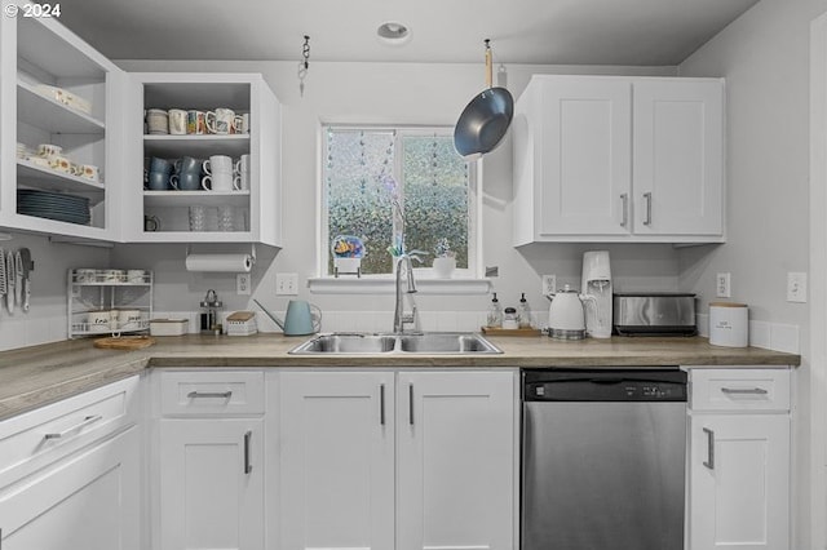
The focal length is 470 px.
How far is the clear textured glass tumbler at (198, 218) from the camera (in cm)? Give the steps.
Edges: (197, 205), (197, 231)
Physical size ~ 12.4 cm
Apparent size = 231 - 205 = 26 px
Depth = focal length * physical size / apparent size = 470 * 12.4 / 26 = 224.2 cm
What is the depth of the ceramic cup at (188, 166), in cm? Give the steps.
Edges: (174, 164), (202, 166)
Physical size ~ 13.0 cm
Apparent size = sqrt((202 - 174)**2 + (166 - 164)**2) = 28 px
Depth = focal length * physical size / apparent size = 470 * 13.0 / 28 = 218.2 cm
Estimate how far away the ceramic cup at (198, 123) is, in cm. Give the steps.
Edges: (196, 110), (196, 134)
Physical size ~ 11.4 cm
Apparent size = 134 - 110 = 24 px
Depth = focal length * physical size / apparent size = 470 * 11.4 / 24 = 223.2 cm
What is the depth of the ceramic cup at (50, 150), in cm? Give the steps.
Edges: (37, 150), (63, 150)
Physical size ~ 9.4 cm
Apparent size = 63 - 37 = 26 px
Depth = focal length * physical size / apparent size = 470 * 9.4 / 26 = 169.9 cm
